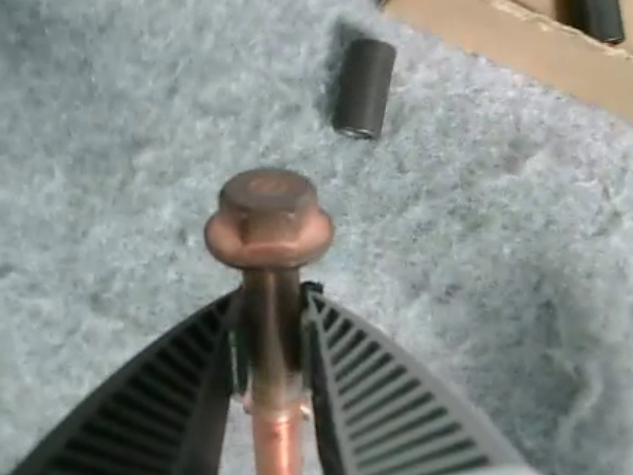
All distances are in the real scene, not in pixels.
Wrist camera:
How far is pixel (387, 42) away from pixel (465, 210)? No need to be exact. Write numbers in words.
Seventy-three millimetres.
is pixel (247, 340) closer than 60 millimetres to the camera
(Y/N)
N.
Report the depth value at the copper bolt at pixel (267, 287). No need to be exact. Write numbers in words.
One hundred nineteen millimetres.
What's the camera depth reading for pixel (630, 375)? No need to be exact. Write numbers in words.
Two hundred sixty-nine millimetres.
Can you tell how far pixel (465, 210) is from the camera? No need to be exact. Write numbers in words.
Two hundred fifty-eight millimetres.
